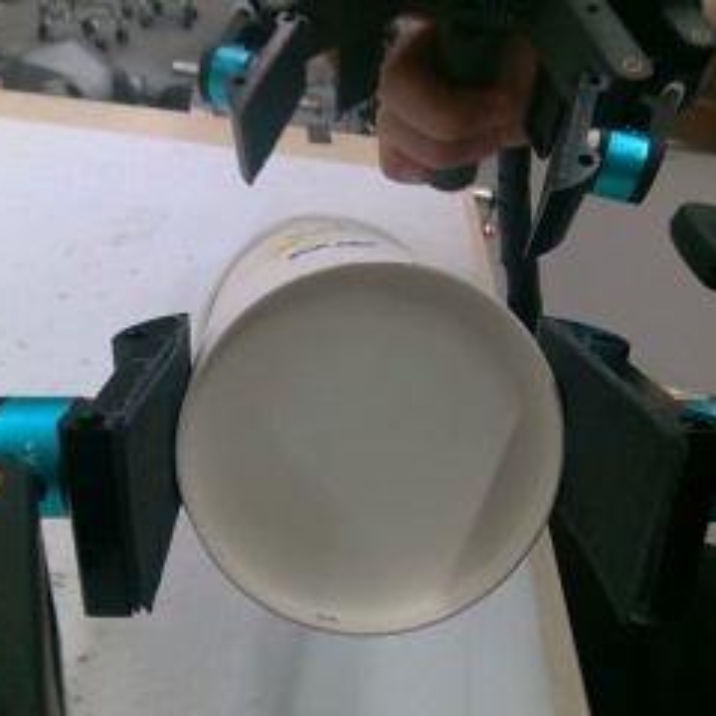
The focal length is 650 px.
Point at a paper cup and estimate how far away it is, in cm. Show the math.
Position in the image: (371, 425)
Edges: (263, 605), (455, 278)
Apparent size = √((455 − 263)² + (605 − 278)²) = 379 px
Real size ≈ 5.2 cm
Depth = focal length × real size ÷ apparent size = 650 × 5.2 ÷ 379 = 8.9 cm
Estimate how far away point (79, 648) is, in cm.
19.5
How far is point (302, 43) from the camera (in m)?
0.18
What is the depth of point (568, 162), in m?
0.14
